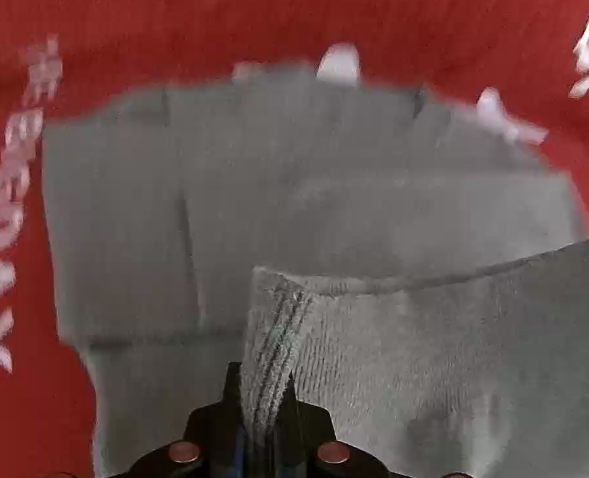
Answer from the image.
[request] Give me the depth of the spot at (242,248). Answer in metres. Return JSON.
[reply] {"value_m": 0.228}
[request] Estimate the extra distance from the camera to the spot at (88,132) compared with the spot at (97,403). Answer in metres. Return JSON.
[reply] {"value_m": 0.069}
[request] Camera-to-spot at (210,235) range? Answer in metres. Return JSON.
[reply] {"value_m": 0.227}
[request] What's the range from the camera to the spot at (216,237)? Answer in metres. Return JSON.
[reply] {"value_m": 0.227}
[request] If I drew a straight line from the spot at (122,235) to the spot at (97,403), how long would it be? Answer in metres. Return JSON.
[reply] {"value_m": 0.095}
